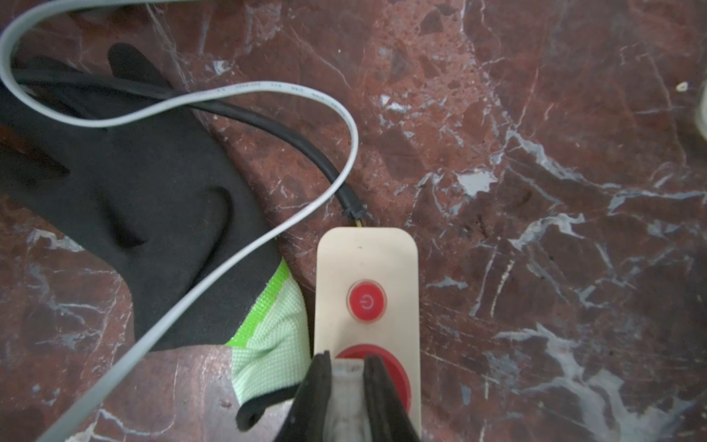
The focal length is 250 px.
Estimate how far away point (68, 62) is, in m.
0.167
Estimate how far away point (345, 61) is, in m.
0.157
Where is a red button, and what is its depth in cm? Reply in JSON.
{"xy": [366, 301], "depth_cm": 10.8}
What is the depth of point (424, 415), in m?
0.129
